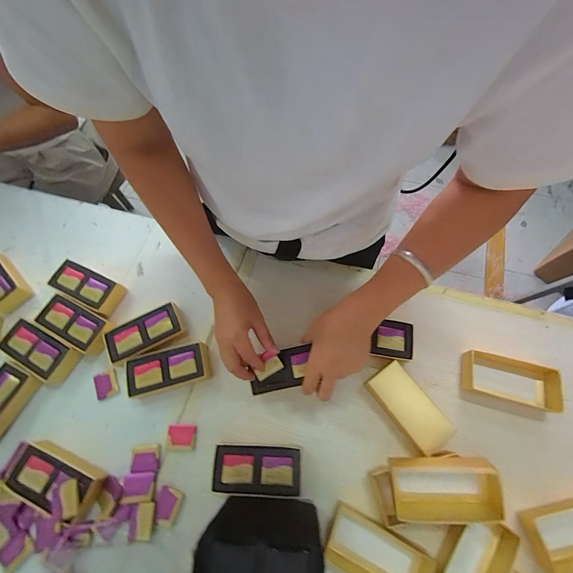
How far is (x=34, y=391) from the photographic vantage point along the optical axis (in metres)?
0.441

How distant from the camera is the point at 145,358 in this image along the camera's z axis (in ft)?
1.412

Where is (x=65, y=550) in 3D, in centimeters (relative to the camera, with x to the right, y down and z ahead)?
(-27.6, 32.9, 35.9)

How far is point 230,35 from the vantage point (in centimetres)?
17.3

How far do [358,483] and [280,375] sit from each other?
17.3cm

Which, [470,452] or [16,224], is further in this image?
[16,224]

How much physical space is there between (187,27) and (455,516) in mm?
518

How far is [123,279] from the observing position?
50.9cm

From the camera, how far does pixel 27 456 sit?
38.8 centimetres

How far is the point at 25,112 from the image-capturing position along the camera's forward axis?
62.5cm

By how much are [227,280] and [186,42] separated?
0.243 metres

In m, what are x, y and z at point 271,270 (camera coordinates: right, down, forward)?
(-0.027, -0.029, 0.515)

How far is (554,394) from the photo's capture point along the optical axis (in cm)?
39.6

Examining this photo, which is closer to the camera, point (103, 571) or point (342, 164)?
point (342, 164)

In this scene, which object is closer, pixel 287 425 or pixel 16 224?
pixel 287 425

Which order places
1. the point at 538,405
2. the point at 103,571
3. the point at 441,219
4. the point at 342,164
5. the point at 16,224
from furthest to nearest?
the point at 16,224 > the point at 538,405 > the point at 103,571 > the point at 441,219 > the point at 342,164

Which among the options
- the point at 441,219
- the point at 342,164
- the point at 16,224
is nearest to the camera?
the point at 342,164

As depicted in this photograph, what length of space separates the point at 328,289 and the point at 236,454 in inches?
11.42

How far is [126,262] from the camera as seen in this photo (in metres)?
0.524

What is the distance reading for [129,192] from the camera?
1532 mm

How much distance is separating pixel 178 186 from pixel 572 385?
617 mm

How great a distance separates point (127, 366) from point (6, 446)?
20.6 centimetres

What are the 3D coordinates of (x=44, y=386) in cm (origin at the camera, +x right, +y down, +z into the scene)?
(-37.5, 15.5, 44.6)
